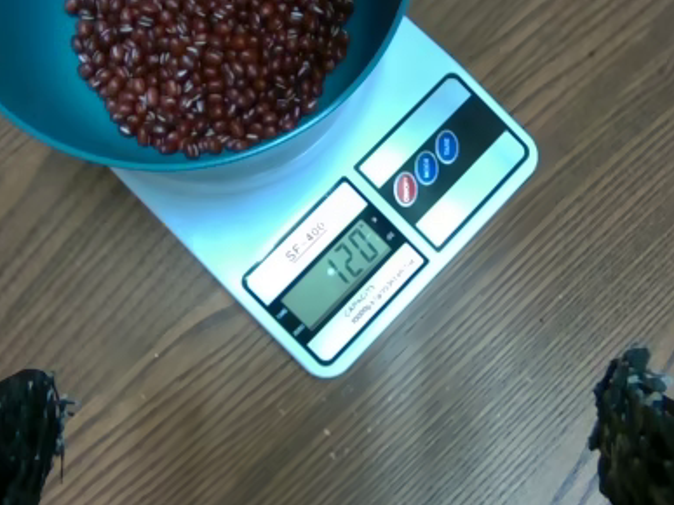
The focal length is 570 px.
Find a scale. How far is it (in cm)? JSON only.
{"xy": [330, 222], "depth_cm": 25.9}
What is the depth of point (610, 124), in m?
0.292
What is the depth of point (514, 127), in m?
0.273
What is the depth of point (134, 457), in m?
0.259
